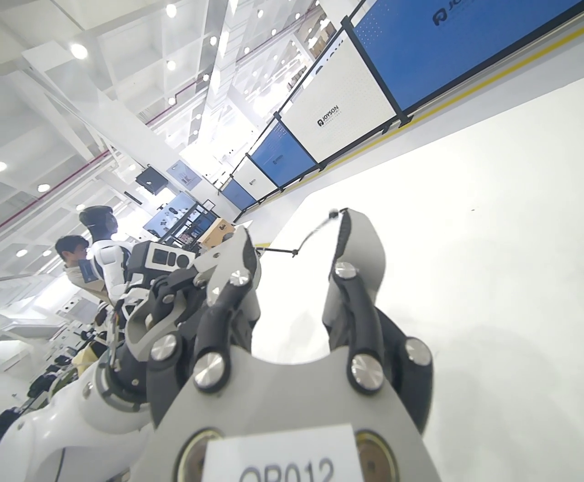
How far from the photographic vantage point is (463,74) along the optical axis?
5.201 feet

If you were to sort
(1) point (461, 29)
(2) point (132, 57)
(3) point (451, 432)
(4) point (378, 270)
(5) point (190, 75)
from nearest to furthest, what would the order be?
(4) point (378, 270), (3) point (451, 432), (1) point (461, 29), (2) point (132, 57), (5) point (190, 75)

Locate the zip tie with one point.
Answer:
(308, 235)

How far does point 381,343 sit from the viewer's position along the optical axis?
6.4 cm

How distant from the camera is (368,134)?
7.589ft

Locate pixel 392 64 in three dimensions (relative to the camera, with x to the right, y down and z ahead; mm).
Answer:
(746, -1388, 1747)

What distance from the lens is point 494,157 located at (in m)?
0.286

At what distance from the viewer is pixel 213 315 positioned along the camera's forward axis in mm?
70

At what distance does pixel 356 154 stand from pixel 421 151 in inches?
83.65

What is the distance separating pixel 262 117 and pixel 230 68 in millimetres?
1184

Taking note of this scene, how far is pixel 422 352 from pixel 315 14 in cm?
682.8

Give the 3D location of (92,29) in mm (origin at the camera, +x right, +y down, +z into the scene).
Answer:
(-2708, -2491, 2537)

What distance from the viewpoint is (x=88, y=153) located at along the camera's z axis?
377.3 cm

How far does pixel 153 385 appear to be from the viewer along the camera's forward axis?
6.0cm

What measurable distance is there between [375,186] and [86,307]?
4672mm

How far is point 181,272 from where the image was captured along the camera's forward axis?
0.163 metres

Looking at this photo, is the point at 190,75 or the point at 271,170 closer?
the point at 271,170

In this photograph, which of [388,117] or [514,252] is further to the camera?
[388,117]
